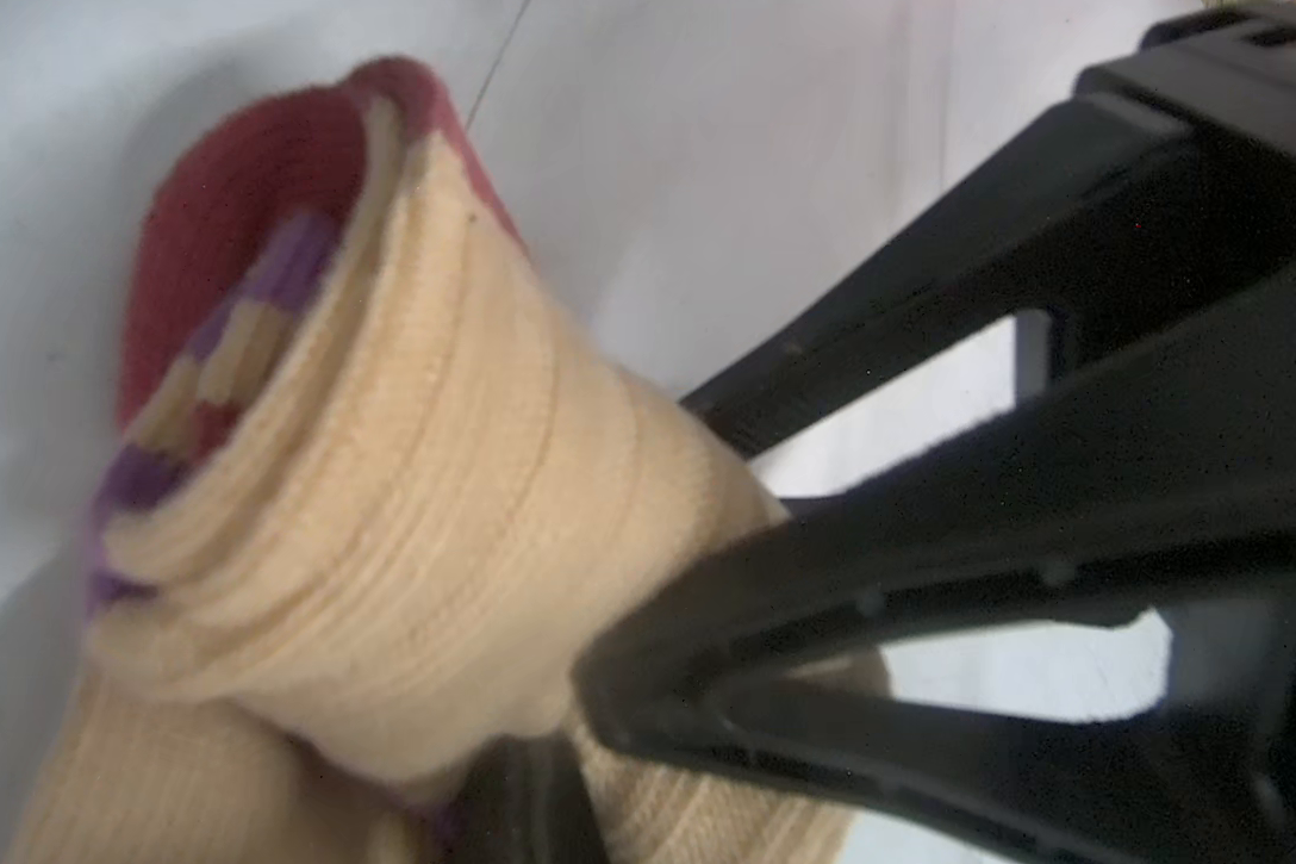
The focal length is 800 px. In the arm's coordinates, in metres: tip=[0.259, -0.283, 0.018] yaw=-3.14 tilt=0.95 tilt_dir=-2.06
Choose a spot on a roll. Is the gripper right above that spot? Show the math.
Roll: at (387, 518)
Spot straight below the gripper: (471, 772)
Gap right in the picture: about -0.031 m
Gap up in the picture: about 0.024 m
Picture right, in the arm's axes = (cos(yaw), sin(yaw)) = (cos(-3.14), sin(-3.14)) = (-1.000, -0.002)
Picture up, in the arm's axes = (-sin(yaw), cos(yaw)) = (0.002, -1.000)
Move = gap right * picture right + gap up * picture up = -0.031 * (-1.000, -0.002) + 0.024 * (0.002, -1.000) = (0.031, -0.024) m
Goal = tip + move = (0.259, -0.283) + (0.031, -0.024) = (0.290, -0.307) m
Length of the move = sqrt(0.031^2 + (-0.024)^2) = 0.039 m
Lined up (within 0.02 m)? 0.039 >= 0.02, so no
